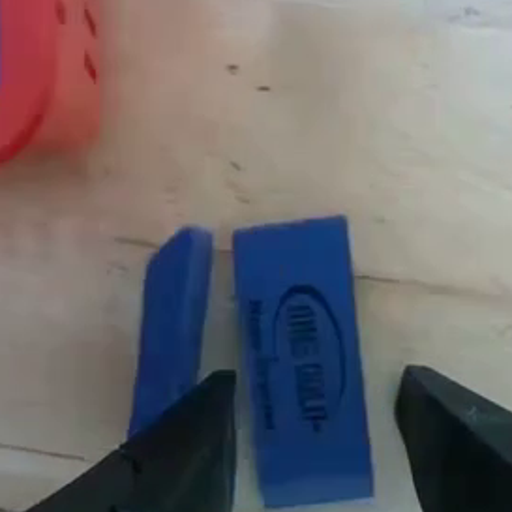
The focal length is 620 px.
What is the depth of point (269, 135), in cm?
10.7
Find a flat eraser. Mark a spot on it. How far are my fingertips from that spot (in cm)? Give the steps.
Where the fingertips would meet: at (335, 404), depth: about 10.9 cm
Flat eraser: at (302, 357), depth: about 10.4 cm
Ahead = object depth - fingertip depth = 10.4 - 10.9 = -0.5 cm
Right of the fingertips: about -0.6 cm
Down from the fingertips: about -0.9 cm
Distance = sqrt(ahead^2 + right^2 + down^2) = sqrt((-0.5)^2 + (-0.6)^2 + (-0.9)^2) = 1.2 cm
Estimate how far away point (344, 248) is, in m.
0.10
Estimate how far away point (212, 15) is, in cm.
10.5
